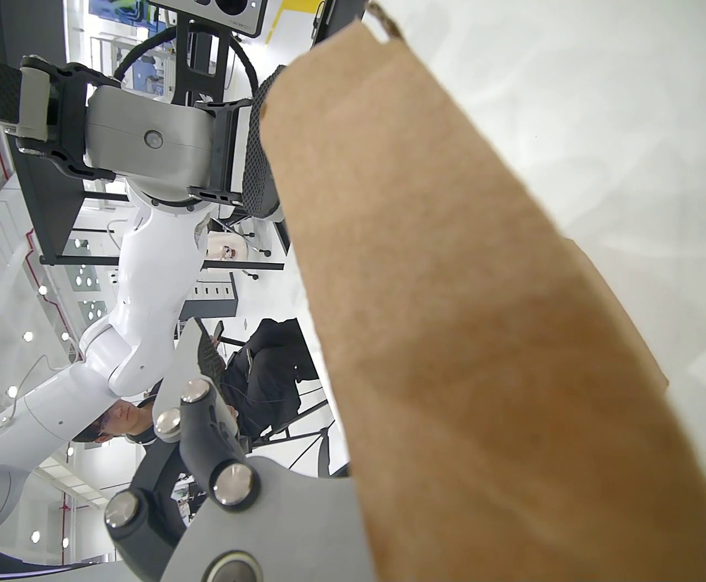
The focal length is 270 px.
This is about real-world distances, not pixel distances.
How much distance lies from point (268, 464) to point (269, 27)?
3.25 m

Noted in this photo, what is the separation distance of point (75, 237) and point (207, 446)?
5950 millimetres

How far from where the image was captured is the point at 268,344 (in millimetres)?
964

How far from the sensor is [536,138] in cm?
15.0

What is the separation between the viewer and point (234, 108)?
5.00 inches

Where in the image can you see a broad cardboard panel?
(469, 330)

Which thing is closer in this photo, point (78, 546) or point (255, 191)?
point (255, 191)

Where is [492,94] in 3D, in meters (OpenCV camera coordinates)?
(0.100, -0.132, 0.170)

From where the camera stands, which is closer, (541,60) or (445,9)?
(541,60)

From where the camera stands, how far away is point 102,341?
381mm

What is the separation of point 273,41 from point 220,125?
287.4cm

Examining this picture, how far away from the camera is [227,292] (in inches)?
108.07

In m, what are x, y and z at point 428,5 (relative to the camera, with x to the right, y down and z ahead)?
(0.072, -0.244, 0.208)

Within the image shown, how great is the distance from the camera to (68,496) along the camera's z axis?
385.7 centimetres

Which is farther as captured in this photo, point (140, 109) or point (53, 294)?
point (53, 294)

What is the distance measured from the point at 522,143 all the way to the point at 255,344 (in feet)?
3.20

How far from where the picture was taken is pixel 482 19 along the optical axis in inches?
6.71

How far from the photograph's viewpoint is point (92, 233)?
412.6 cm
